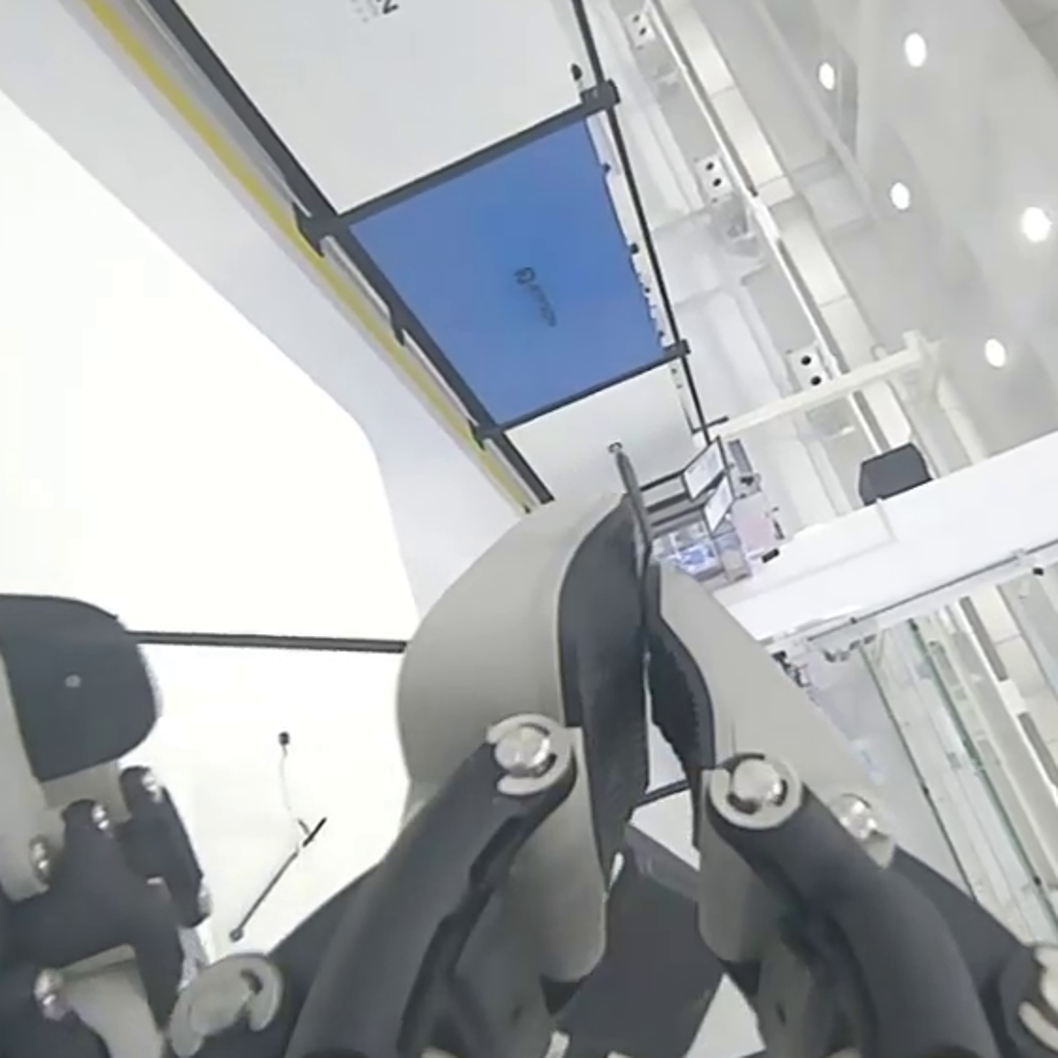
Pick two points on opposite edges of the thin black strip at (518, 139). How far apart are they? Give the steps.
True span ~ 86.3 cm
Edge pixels: (349, 223), (616, 91)
Span in the image = sqrt((616 - 349)**2 + (223 - 91)**2) = 298 px
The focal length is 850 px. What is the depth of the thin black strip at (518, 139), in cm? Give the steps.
Distance = focal length * true span / span in the image = 850 * 86.3 / 298 = 246.2 cm
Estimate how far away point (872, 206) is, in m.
5.379
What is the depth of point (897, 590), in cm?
353.5
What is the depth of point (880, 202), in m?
5.332
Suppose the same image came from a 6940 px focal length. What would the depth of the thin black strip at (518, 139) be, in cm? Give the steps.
Distance = focal length * true span / span in the image = 6940 * 86.3 / 298 = 2009.8 cm
